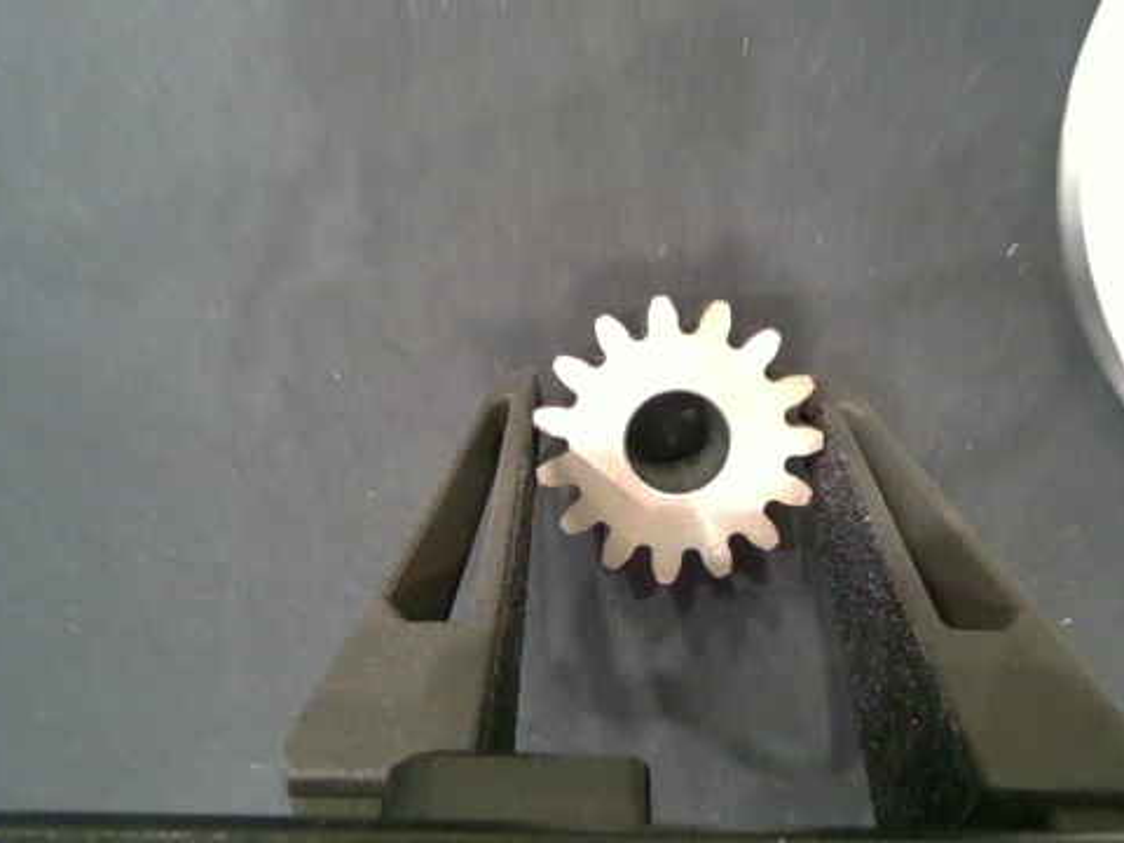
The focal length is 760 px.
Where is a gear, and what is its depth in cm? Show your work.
Location: (729, 436)
Endpoints: (607, 523), (768, 330)
Span in the image = √((768 - 607)² + (523 - 330)²) = 251 px
Actual span ≈ 3.8 cm
Depth = focal length · actual span / span in the image = 760 · 3.8 / 251 = 11.5 cm
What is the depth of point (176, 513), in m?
0.142
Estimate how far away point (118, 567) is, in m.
0.144
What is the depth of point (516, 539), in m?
0.088
